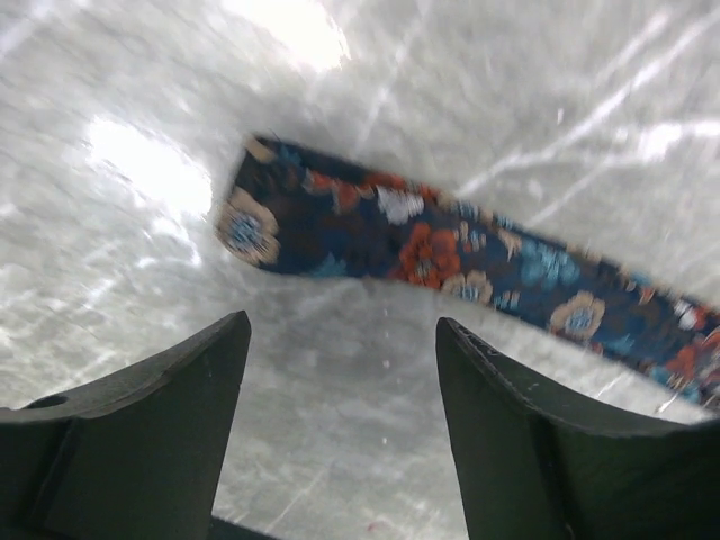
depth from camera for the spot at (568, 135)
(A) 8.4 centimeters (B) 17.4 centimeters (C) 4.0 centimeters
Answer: B
